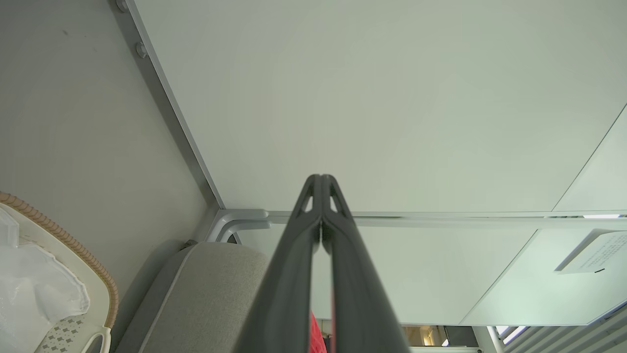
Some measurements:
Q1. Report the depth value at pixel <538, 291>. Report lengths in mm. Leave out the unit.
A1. 1086

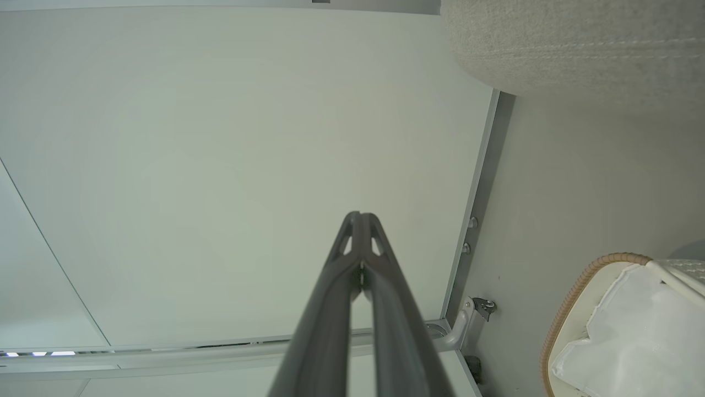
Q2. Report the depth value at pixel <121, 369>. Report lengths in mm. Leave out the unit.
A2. 921

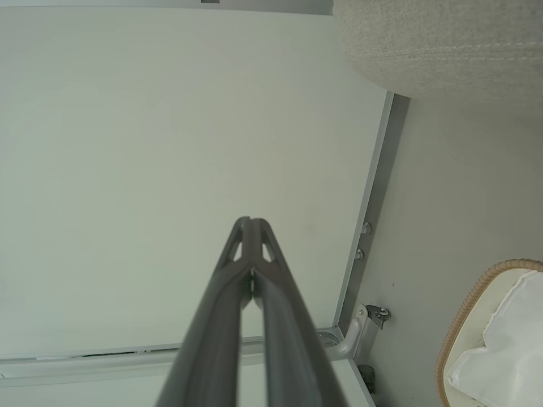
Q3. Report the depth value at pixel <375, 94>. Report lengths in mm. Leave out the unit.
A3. 714

